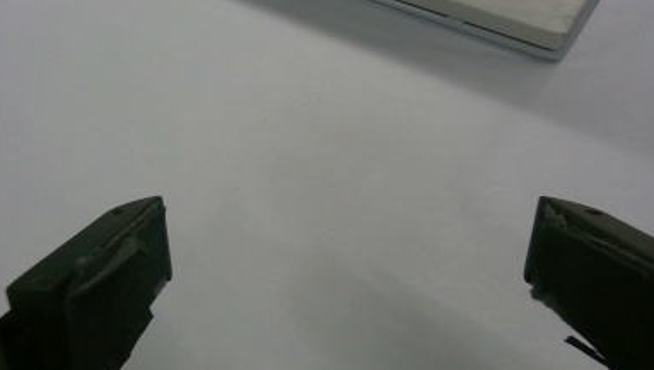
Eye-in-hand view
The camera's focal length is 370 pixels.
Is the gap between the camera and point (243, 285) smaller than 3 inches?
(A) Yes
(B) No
B

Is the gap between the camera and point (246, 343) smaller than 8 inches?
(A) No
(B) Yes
B

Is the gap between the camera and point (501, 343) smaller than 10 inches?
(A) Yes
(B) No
A

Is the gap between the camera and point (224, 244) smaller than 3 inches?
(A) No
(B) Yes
A

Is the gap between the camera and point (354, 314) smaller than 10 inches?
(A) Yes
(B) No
A

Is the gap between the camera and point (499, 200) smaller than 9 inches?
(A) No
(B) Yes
B

